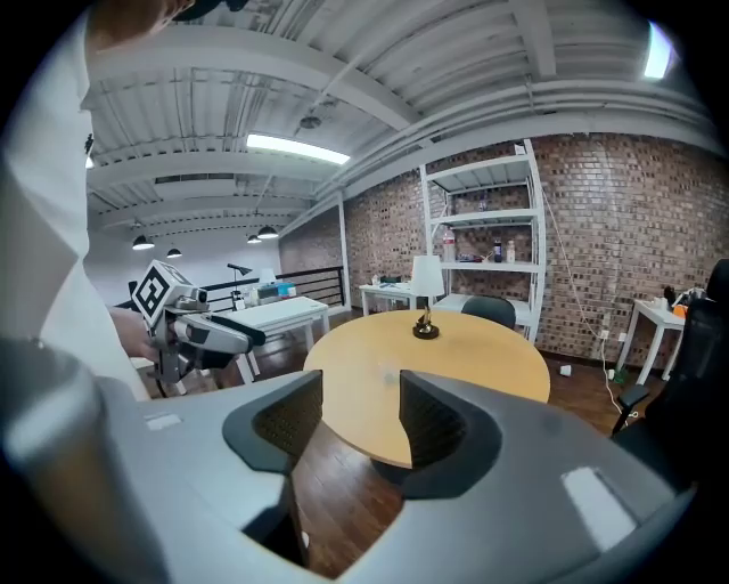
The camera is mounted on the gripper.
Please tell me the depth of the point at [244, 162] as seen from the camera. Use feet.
6.6

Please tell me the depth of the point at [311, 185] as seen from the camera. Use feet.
11.8

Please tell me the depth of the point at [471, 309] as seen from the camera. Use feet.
4.2

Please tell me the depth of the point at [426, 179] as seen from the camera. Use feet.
4.9

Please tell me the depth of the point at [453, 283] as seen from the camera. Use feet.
7.1

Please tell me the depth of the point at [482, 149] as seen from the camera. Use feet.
5.0

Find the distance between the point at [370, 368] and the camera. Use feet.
2.0

